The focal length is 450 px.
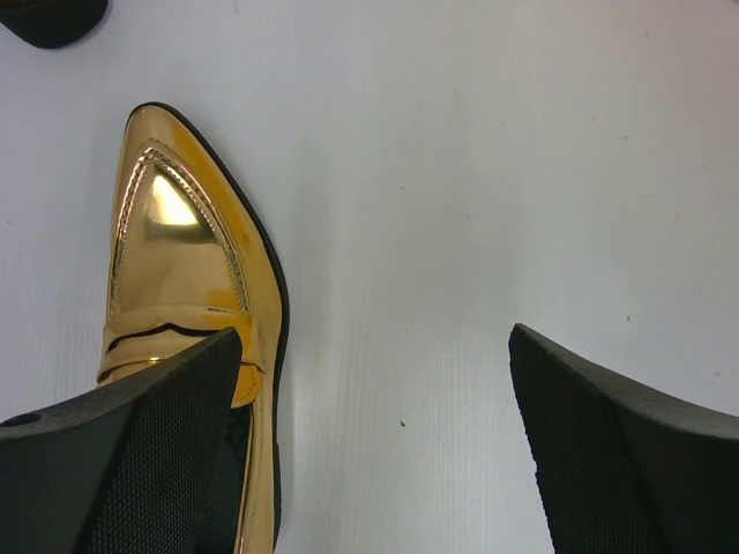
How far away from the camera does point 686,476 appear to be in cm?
6.3

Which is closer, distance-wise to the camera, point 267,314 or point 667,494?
point 667,494

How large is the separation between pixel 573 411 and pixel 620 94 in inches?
13.02

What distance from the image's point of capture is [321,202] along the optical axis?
0.311m

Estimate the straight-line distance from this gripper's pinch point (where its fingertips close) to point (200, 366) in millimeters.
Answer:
55

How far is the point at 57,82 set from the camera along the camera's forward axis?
0.295 meters

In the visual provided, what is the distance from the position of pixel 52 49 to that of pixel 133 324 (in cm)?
21.0

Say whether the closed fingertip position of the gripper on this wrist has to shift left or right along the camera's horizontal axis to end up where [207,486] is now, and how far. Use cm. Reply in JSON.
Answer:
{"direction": "left", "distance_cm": 4.4}

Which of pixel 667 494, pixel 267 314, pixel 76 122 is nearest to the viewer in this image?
pixel 667 494

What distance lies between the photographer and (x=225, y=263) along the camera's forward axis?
0.255m

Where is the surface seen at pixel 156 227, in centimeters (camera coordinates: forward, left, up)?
(25.0, 12.2, 2.8)

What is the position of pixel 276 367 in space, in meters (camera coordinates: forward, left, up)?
(0.290, 0.064, -0.057)

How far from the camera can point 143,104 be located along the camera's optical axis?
0.278 meters

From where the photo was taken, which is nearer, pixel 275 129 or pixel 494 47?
pixel 275 129

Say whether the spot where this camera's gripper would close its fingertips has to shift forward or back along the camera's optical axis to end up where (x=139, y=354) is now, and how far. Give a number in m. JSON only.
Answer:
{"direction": "forward", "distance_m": 0.068}

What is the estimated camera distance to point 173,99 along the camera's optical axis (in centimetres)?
30.3

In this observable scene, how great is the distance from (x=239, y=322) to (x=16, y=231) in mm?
172

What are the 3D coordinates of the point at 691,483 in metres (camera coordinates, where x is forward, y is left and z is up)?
(0.062, -0.044, -0.028)

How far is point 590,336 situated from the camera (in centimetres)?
32.8

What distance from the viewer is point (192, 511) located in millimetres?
111

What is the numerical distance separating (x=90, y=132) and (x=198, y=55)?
0.288 ft

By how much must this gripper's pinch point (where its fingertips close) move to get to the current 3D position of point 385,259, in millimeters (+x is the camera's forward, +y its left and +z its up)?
(164, -8, 32)

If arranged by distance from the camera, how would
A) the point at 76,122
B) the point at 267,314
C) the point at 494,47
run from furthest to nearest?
the point at 494,47
the point at 76,122
the point at 267,314

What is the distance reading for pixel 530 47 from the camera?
337 mm

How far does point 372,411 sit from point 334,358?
0.146ft

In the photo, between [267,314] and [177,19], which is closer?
[267,314]

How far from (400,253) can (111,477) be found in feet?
0.823
